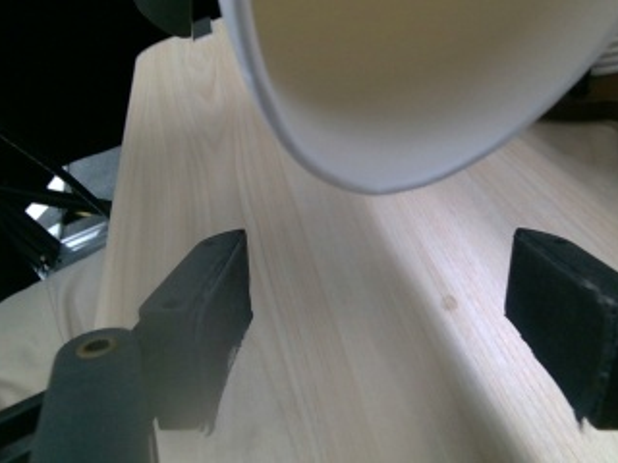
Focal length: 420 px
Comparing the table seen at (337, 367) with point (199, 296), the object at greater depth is the table seen at (337, 367).
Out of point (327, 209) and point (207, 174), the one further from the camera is point (207, 174).
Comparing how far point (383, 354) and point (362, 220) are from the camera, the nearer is point (383, 354).
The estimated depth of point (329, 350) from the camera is 15.5 cm.
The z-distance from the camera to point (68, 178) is 135.4 cm.
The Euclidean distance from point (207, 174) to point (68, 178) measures 129.7 cm.
